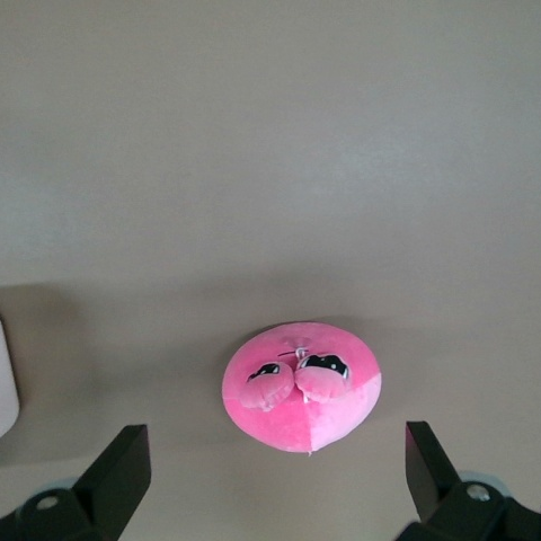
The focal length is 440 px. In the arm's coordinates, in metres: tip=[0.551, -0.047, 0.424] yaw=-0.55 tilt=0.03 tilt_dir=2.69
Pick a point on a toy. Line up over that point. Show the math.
Toy: at (302, 382)
Going straight down, the gripper lands at: (304, 278)
Gap right in the picture ≈ 0.001 m
Gap up in the picture ≈ -0.080 m
Picture right, in the arm's axes = (cos(yaw), sin(yaw)) = (cos(-0.55), sin(-0.55)) = (0.853, -0.523)
Picture up, in the arm's axes = (-sin(yaw), cos(yaw)) = (0.523, 0.853)
Move = gap right × picture right + gap up × picture up = 0.001 × (0.853, -0.523) + (-0.080) × (0.523, 0.853) = (-0.041, -0.069) m
Target = tip + move = (0.551, -0.047) + (-0.041, -0.069) = (0.510, -0.116) m
Length of the move = √((-0.041)² + (-0.069)²) = 0.080 m
Lined up before the move (within 0.02 m)? 0.080 ≥ 0.02, so no
